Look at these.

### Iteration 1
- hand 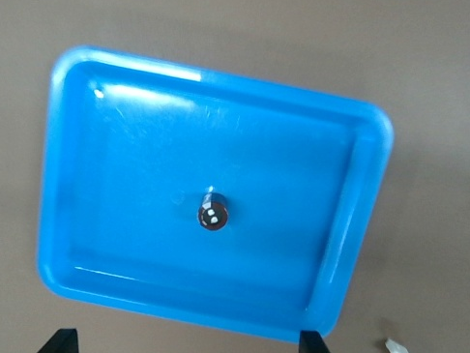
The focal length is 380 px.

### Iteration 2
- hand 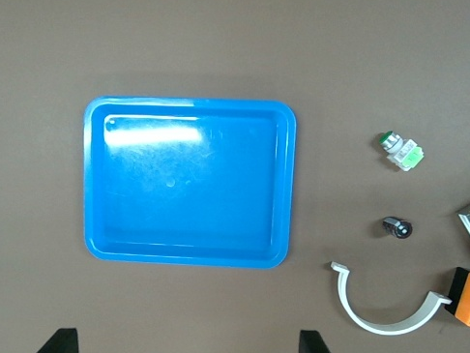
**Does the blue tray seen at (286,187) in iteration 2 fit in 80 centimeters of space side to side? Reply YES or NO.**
YES

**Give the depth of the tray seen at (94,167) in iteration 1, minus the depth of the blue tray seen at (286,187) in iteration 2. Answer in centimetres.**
-18.8 centimeters

